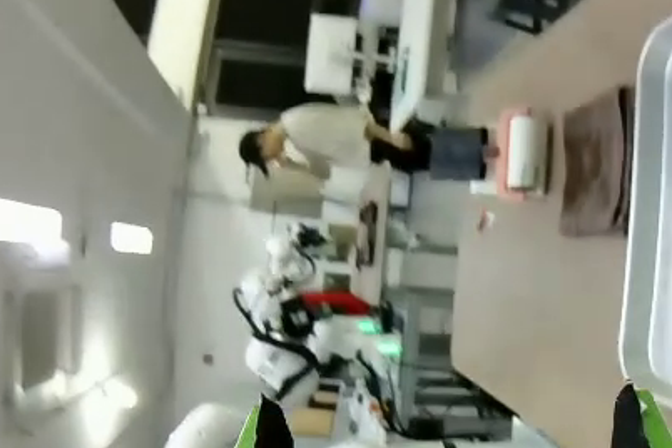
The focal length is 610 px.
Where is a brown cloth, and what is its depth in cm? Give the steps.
Position in the image: (599, 129)
Opposite edges: (595, 235), (598, 98)
Size in pixels = √((598 - 595)² + (235 - 98)²) = 137 px
Actual size ≈ 16.8 cm
Distance from the camera = focal length × actual size / size in pixels = 610 × 16.8 / 137 = 74.8 cm
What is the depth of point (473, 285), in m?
1.189
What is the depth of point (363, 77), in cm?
567.7
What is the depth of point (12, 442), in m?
2.398
